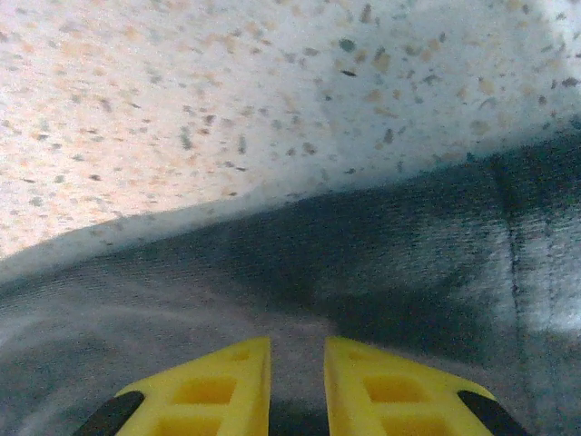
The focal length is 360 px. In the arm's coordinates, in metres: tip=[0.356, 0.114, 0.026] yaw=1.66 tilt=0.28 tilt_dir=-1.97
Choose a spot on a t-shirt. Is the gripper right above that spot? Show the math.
T-shirt: at (363, 273)
Spot straight below the gripper: (305, 331)
Offset right in the image: about 0.016 m
Offset up in the image: about 0.022 m
Image right, in the arm's axes = (cos(yaw), sin(yaw)) = (cos(1.66), sin(1.66)) = (-0.089, 0.996)
Image up, in the arm's axes = (-sin(yaw), cos(yaw)) = (-0.996, -0.089)
Move = offset right * image right + offset up * image up = 0.016 * (-0.089, 0.996) + 0.022 * (-0.996, -0.089) = (-0.023, 0.014) m
Target = tip + move = (0.356, 0.114) + (-0.023, 0.014) = (0.333, 0.128) m
Length of the move = sqrt((-0.023)^2 + 0.014^2) = 0.027 m
Lined up (within 0.02 m)? 0.027 >= 0.02, so no
